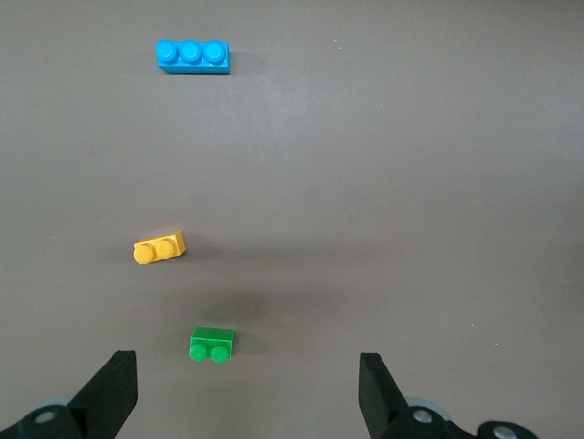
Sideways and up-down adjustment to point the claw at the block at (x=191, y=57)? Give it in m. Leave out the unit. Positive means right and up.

-0.100, 0.245

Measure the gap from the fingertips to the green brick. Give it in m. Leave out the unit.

0.427

